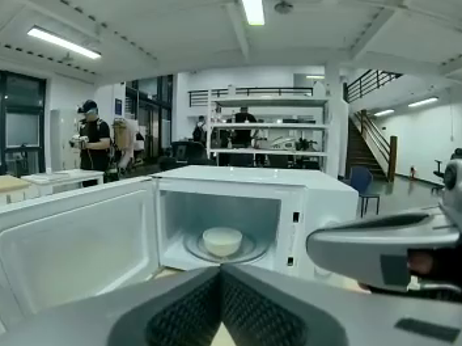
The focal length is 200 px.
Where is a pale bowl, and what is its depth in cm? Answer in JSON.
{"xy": [223, 243], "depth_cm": 46.3}
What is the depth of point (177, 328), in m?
0.07
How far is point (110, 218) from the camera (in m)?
0.34
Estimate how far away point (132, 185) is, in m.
0.40
